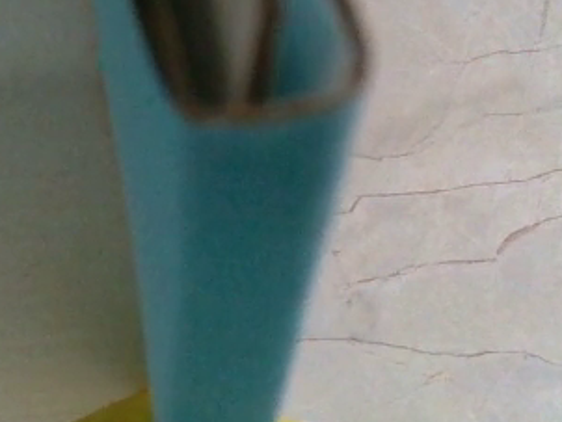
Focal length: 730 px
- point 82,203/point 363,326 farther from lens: Point 363,326.
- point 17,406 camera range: 0.13 m.
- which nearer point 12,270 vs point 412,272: Point 12,270.
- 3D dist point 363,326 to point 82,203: 0.06 m.
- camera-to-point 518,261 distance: 0.17 m.
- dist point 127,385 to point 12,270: 0.03 m.
